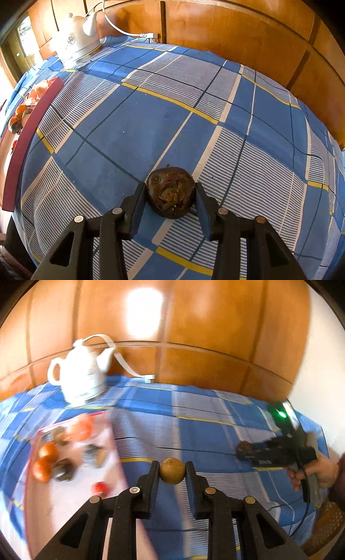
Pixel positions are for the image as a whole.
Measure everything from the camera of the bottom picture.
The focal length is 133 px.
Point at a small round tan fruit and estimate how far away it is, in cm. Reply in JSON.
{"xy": [172, 471], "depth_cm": 10.4}
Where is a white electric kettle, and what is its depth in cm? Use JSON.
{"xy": [81, 377], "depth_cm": 28.2}
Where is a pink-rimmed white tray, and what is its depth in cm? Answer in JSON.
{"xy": [71, 482], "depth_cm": 16.0}
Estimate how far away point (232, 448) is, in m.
0.284
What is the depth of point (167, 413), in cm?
34.6
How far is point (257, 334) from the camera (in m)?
0.361
